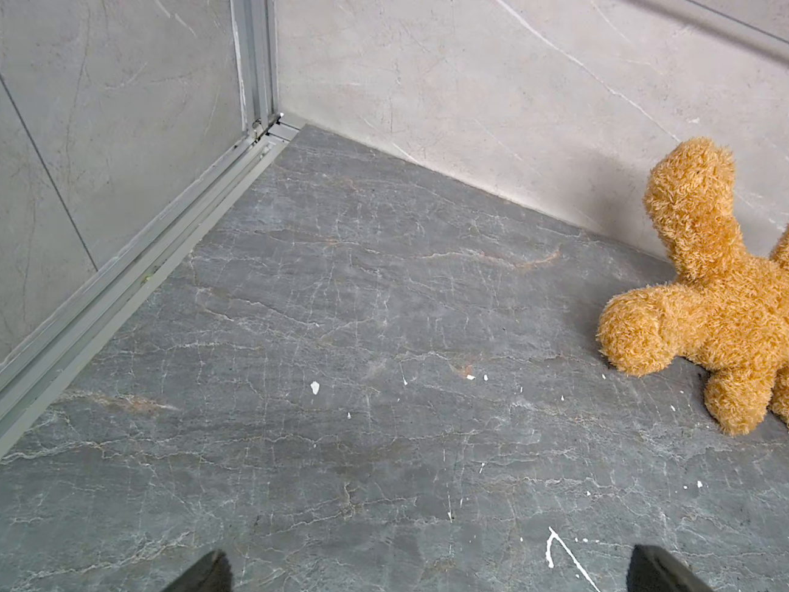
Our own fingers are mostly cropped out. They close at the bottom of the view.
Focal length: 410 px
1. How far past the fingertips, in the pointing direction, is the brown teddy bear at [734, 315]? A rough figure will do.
Approx. 0.29 m.
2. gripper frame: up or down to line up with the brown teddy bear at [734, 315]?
Move down.
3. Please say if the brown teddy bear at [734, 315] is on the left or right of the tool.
Right for the brown teddy bear at [734, 315].
